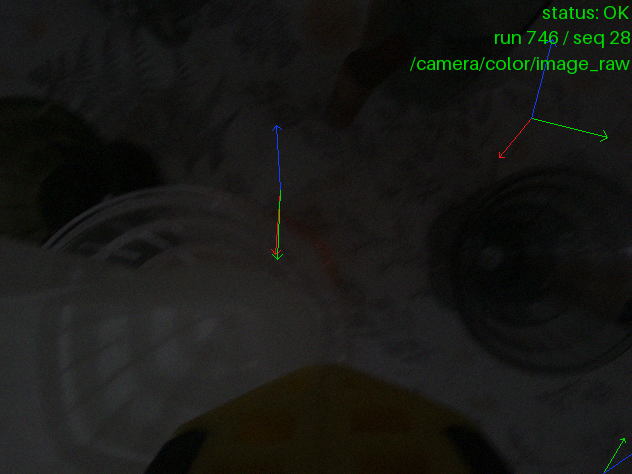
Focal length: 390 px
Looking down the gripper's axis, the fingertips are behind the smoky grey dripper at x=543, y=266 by 5.5 inches.
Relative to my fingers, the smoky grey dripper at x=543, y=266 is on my right.
